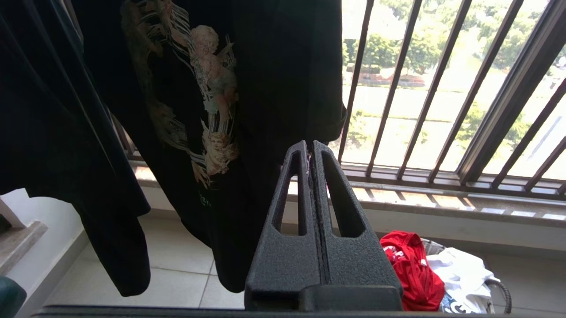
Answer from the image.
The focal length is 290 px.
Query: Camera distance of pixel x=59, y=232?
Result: Around 114 centimeters
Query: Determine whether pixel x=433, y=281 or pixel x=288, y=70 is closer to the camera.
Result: Pixel x=288, y=70
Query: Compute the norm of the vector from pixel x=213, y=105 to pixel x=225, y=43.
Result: Around 7 centimeters
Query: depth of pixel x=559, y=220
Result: Around 106 centimeters
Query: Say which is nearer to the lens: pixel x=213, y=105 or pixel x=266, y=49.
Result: Pixel x=266, y=49
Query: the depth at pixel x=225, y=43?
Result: Around 30 centimeters
